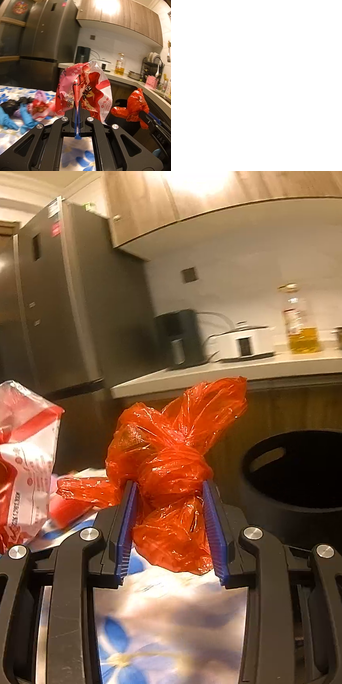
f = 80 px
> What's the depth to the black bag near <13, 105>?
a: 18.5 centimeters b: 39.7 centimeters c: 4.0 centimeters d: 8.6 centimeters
a
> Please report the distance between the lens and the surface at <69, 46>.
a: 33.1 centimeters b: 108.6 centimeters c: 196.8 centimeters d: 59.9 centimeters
b
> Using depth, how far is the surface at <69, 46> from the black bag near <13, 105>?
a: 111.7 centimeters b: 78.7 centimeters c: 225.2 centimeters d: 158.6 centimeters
a
